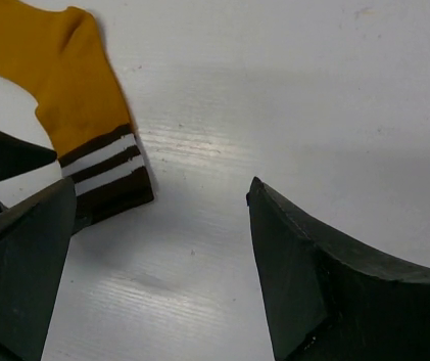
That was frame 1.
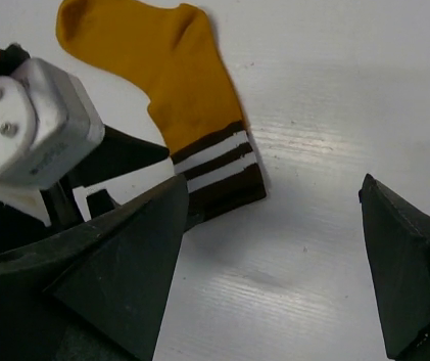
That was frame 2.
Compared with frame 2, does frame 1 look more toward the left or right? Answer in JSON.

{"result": "right"}

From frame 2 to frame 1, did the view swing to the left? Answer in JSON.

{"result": "no"}

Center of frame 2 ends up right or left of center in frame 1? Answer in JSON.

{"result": "left"}

